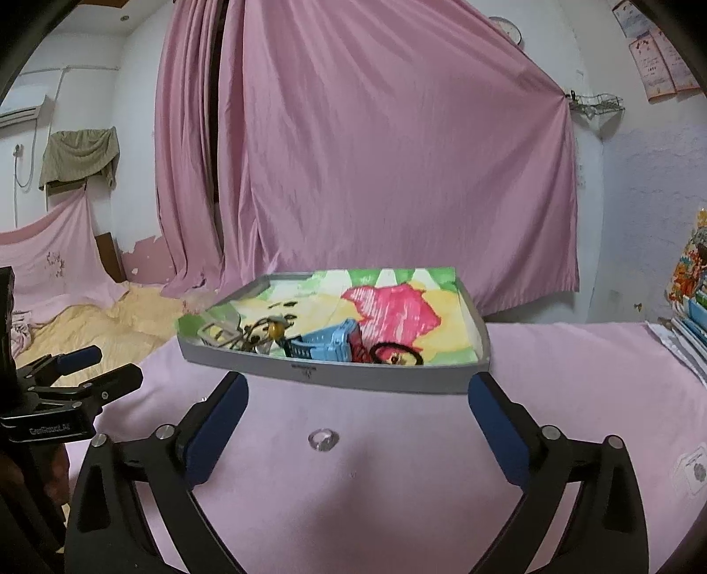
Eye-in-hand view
From the camera's viewpoint, is the spot at column 412, row 243 closer in than the spot at column 282, row 501? Reply YES or NO.
NO
Could you estimate how far the spot at column 347, row 136 is from the camera?
roughly 934 millimetres
How do the spot at column 197, row 388 and the spot at column 444, row 343 compare, which is closer to the camera?
the spot at column 197, row 388
Work out how far the spot at column 147, row 294 is from the camera's viewpoint.
roughly 1519 millimetres
So how far is the spot at column 412, row 243 from the spot at column 344, row 185?
roughly 344 millimetres
